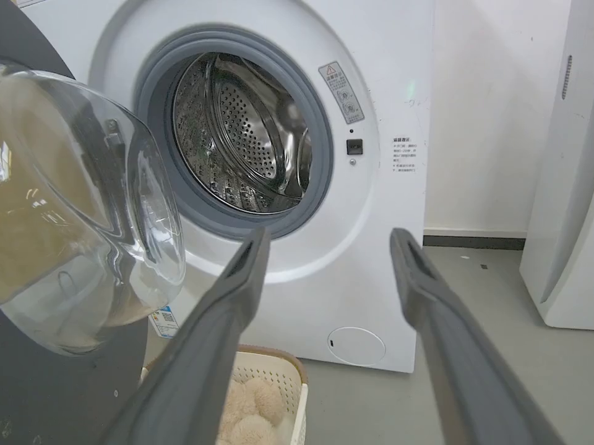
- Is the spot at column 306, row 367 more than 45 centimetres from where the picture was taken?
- yes
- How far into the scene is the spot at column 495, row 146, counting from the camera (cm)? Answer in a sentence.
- The spot at column 495, row 146 is at a depth of 79.0 centimetres.
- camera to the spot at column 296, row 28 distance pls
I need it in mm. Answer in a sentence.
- The distance from the camera to the spot at column 296, row 28 is 374 millimetres.
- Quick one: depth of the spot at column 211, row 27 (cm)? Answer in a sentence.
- The estimated depth of the spot at column 211, row 27 from the camera is 41.1 centimetres.
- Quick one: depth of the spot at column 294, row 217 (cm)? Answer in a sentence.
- The camera is separated from the spot at column 294, row 217 by 51.0 centimetres.
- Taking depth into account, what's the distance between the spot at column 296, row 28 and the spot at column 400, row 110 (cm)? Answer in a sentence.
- As the crow flies, the spot at column 296, row 28 to the spot at column 400, row 110 is 16.5 centimetres.
